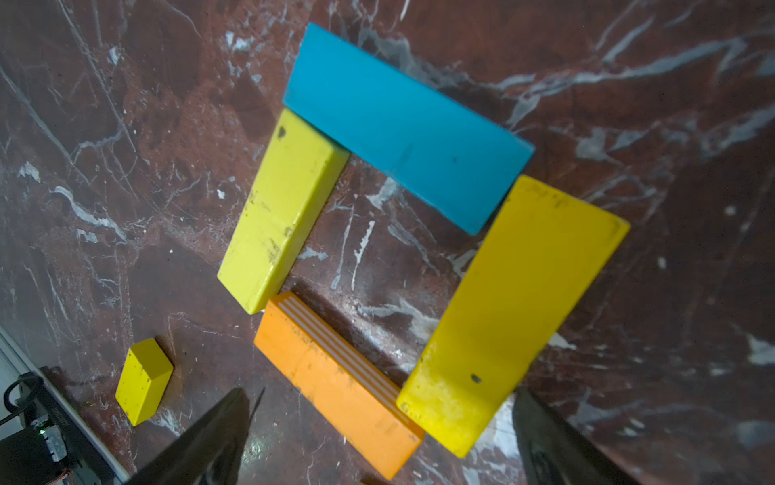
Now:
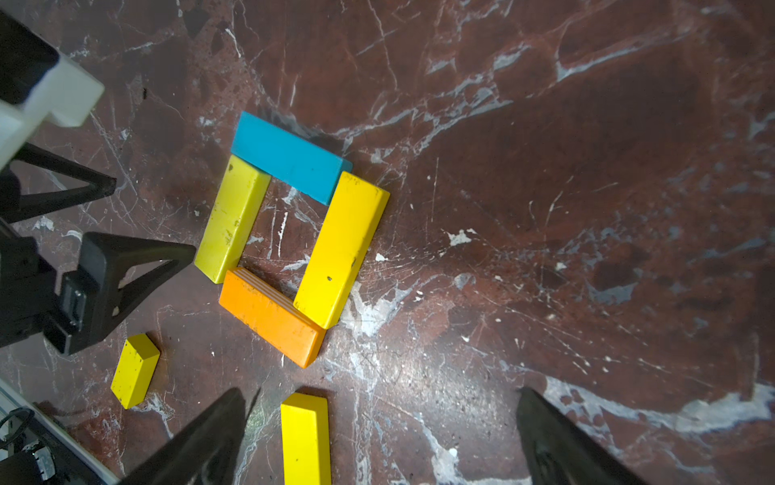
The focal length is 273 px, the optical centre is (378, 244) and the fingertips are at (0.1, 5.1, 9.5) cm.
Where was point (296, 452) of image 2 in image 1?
out of view
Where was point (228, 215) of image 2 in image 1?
[273, 215]
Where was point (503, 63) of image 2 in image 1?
out of view
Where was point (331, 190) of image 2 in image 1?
[492, 212]
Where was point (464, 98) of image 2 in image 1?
out of view
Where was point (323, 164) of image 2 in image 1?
[486, 153]
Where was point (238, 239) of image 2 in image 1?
[288, 254]
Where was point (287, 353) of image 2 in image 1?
[356, 444]
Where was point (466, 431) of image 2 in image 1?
out of view
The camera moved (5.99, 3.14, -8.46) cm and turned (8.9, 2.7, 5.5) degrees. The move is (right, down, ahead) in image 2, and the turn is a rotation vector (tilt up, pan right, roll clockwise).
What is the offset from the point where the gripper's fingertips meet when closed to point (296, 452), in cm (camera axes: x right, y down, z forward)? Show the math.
Match in image 1: out of view, so can't triangulate
Depth by eye ≈ 18.9 cm
Right of the camera ≈ -5.6 cm
Down from the camera ≈ 13.5 cm
From the fingertips = (right, down, depth) - fingertips = (-5.6, 13.5, 18.9) - (0.1, 5.1, 9.5) = (-5.7, 8.4, 9.4) cm
If I closed now, would that point be between the fingertips? no
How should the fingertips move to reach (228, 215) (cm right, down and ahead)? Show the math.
Match in image 1: (273, 215)
Lens distortion: small
Without the rotation = (273, 215) rotated by (-8.9, -2.7, -5.5) degrees = (258, 268)
Parallax in y = 268 - 215 = 53 px
Pixels from centre = 268 - 244 = 24 px
Depth = (focal length × move down - pixels from centre × move ahead) / parallax = (273 × 3.14 - 24 × (-8.46)) / 53 = (857.22 - (-203.04)) / 53 = 1060.26 / 53 = 20.0 cm
Right of the camera = (x - centre x) × depth / focal length = (228 - 378) × 20.0 / 273 = -11.0 cm
Down from the camera = (y - centre y) × depth / focal length = (215 - 244) × 20.0 / 273 = -2.1 cm
From the fingertips = (right, down, depth) - fingertips = (-11.0, -2.1, 20.0) - (0.1, 5.1, 9.5) = (-11.1, -7.2, 10.5) cm
If I closed now, would that point be between the fingertips? no
